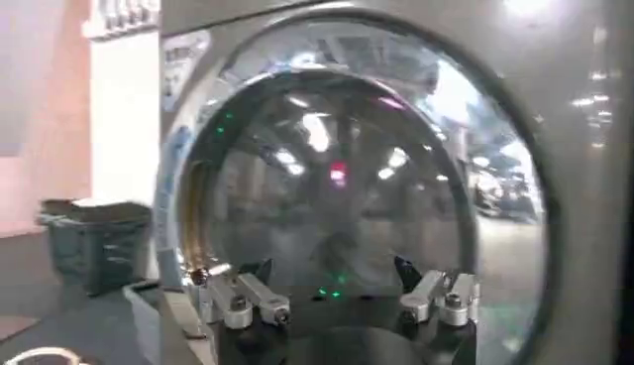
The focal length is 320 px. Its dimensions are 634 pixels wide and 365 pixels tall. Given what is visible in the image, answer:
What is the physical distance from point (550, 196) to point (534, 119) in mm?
81

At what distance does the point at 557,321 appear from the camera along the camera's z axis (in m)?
0.33

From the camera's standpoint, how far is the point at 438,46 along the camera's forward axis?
36.5 centimetres

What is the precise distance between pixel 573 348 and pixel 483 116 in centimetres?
25.3

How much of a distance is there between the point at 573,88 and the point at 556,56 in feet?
0.12

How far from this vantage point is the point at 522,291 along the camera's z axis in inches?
13.11

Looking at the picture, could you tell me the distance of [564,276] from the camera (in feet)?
1.06

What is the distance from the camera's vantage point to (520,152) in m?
0.33

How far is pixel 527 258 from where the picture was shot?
0.33 meters

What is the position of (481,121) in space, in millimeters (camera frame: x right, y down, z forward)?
(176, -71, 348)

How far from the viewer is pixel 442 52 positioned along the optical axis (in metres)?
0.36

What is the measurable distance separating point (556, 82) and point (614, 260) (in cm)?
18.4

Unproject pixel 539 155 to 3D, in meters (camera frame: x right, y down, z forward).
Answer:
(0.225, -0.033, 0.327)

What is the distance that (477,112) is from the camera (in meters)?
0.35

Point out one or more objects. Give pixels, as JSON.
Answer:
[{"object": "door", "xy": [337, 188]}]
